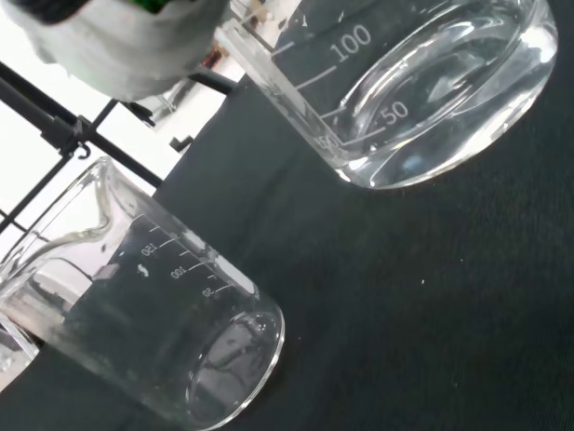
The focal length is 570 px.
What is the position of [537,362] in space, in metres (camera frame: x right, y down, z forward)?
(0.065, 0.038, 0.148)

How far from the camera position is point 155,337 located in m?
0.208

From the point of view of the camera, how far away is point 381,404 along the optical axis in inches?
6.89

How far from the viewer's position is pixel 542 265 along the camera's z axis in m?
0.168

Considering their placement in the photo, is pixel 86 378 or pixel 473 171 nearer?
pixel 473 171

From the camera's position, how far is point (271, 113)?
47.7 centimetres

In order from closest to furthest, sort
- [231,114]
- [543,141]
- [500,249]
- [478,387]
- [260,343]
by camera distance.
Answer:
[478,387]
[500,249]
[543,141]
[260,343]
[231,114]

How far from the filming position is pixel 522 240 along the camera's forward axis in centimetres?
18.0

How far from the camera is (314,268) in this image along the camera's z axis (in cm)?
25.7

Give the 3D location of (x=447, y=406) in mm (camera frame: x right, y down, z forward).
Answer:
(44, 53, 159)

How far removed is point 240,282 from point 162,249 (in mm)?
39

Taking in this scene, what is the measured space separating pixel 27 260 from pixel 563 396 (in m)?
0.159

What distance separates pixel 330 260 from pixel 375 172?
4.4 cm

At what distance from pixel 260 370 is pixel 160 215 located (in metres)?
0.072

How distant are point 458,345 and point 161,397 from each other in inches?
4.46

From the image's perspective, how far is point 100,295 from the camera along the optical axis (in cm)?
19.5

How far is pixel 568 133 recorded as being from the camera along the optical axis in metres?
0.200

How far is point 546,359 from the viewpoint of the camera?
147 mm

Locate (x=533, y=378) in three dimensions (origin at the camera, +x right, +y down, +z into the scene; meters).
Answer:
(0.063, 0.042, 0.146)

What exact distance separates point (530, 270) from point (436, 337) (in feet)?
0.114

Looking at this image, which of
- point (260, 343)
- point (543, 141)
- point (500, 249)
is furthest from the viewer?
point (260, 343)

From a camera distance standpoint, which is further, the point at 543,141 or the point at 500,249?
the point at 543,141

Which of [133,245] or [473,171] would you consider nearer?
[133,245]
